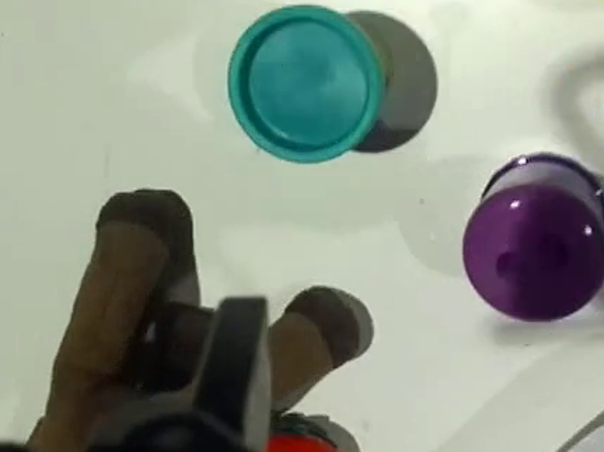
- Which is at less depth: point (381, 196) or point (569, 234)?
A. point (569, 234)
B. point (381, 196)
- A
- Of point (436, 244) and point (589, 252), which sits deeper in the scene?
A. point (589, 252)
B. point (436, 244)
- B
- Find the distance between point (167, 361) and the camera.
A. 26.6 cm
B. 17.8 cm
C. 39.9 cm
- C
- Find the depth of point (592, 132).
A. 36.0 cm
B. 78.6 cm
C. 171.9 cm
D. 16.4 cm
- A
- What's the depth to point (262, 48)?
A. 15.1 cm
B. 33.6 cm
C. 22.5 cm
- B
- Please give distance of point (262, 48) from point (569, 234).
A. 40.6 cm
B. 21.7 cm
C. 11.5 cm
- C
